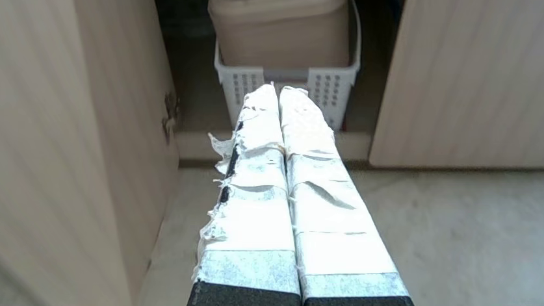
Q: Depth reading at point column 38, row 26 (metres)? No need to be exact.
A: 0.39 metres
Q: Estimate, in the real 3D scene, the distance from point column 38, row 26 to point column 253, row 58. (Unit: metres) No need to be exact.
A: 0.40 metres
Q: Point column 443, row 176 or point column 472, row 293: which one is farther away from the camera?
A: point column 443, row 176
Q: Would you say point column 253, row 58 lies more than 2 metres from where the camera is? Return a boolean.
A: false
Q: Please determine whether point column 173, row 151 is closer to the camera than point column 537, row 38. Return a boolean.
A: false
